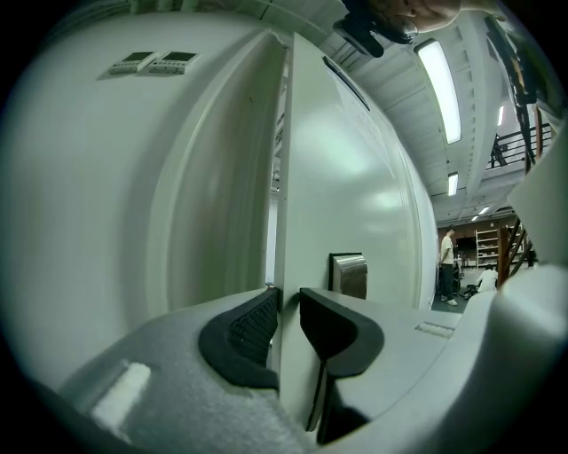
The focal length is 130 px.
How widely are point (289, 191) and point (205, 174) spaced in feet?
0.30

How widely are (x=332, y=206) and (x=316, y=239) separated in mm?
43

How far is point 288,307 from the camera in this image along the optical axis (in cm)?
10.6

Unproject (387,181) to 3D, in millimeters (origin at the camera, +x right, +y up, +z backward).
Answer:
(239, 100, -265)

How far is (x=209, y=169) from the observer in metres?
0.13

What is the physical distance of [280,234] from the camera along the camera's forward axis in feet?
0.38

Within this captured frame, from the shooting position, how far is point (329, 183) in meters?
0.14

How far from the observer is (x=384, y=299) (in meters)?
0.19

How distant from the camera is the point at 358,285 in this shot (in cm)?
13.5

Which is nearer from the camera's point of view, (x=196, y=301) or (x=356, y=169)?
(x=196, y=301)

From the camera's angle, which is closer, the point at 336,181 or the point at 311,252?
the point at 311,252

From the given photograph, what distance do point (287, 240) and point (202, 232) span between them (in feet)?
0.27

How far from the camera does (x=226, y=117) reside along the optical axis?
14.4 centimetres

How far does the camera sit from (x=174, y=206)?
10.7 cm

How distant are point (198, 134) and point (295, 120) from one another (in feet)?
0.38

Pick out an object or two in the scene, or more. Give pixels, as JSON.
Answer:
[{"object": "person", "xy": [446, 267]}]

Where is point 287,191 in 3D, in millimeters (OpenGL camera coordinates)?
(1, 29, -119)
